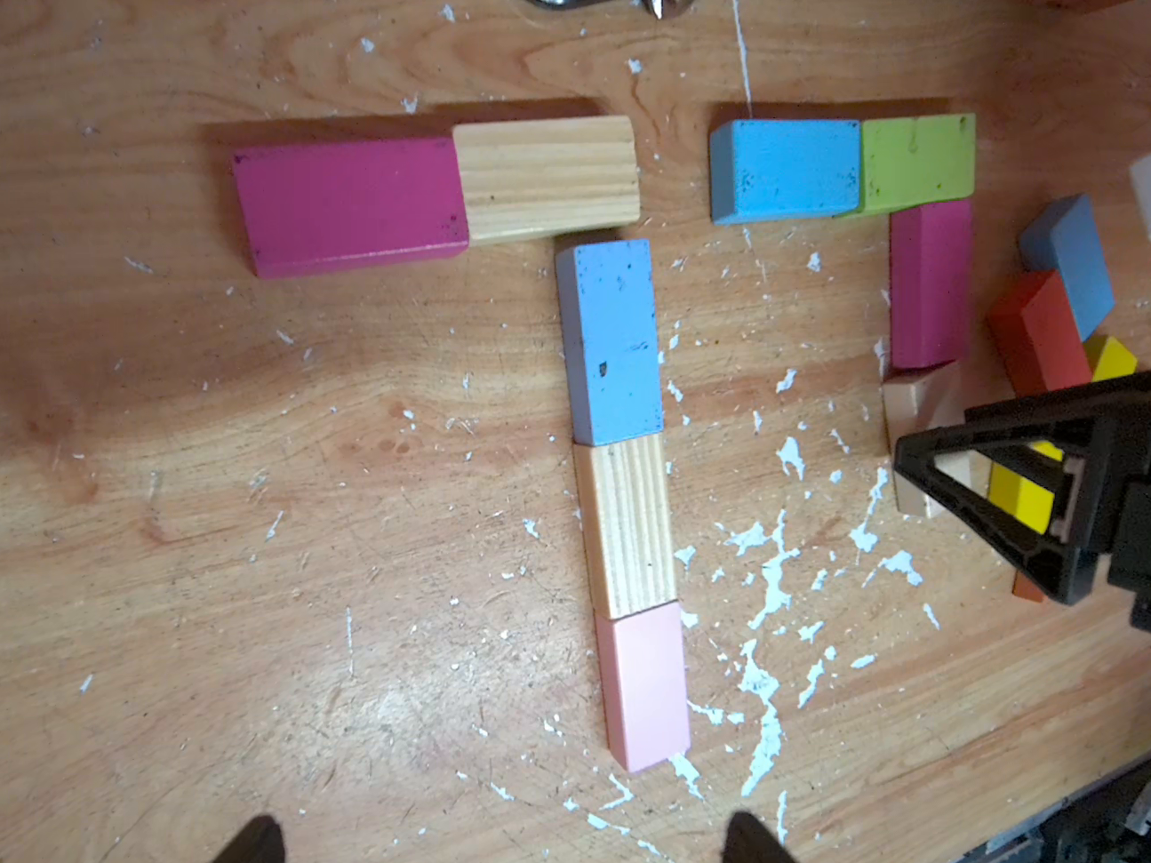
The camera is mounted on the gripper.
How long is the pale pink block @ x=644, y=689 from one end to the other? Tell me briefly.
Around 5.9cm, longest side.
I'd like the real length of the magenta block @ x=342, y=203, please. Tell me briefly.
Best guess, 6.0cm.
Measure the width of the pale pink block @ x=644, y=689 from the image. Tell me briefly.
About 3.2cm, judging by the image.
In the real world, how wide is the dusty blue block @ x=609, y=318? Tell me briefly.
Approximately 3.1cm.
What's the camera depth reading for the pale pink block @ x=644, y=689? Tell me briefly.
It's 22.6cm away.
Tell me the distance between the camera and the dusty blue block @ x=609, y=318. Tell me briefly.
Roughly 19.5cm.
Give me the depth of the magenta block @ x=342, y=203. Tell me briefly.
Close to 16.2cm.
